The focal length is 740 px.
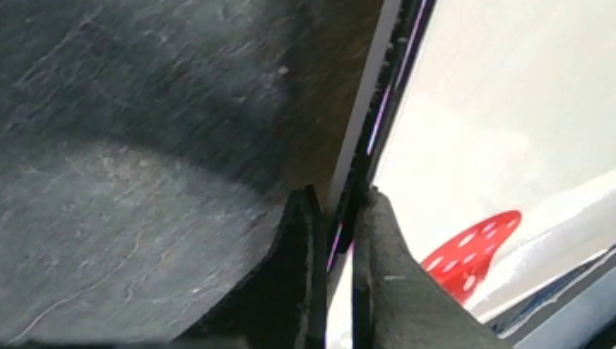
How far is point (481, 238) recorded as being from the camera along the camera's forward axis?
24.0 centimetres

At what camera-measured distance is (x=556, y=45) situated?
0.167 m

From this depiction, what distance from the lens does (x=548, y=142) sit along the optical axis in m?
0.210

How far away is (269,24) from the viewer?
0.370 feet

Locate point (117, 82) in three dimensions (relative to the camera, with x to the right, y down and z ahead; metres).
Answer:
(-0.027, -0.013, 0.105)

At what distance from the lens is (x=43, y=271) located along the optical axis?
129mm

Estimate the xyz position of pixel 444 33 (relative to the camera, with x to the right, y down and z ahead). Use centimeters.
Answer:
(2.6, -2.7, 13.8)

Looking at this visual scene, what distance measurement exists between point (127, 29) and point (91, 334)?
7.7cm

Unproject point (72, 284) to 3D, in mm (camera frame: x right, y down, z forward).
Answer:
(-42, 19, 136)

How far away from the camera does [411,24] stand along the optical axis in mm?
109

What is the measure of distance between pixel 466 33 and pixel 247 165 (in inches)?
1.95

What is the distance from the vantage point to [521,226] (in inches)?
10.07

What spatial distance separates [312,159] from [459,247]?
0.099 meters

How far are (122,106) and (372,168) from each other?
0.147 ft

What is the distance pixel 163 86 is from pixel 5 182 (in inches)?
1.01

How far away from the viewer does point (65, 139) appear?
0.353 ft

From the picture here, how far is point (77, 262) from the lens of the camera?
13.2 centimetres
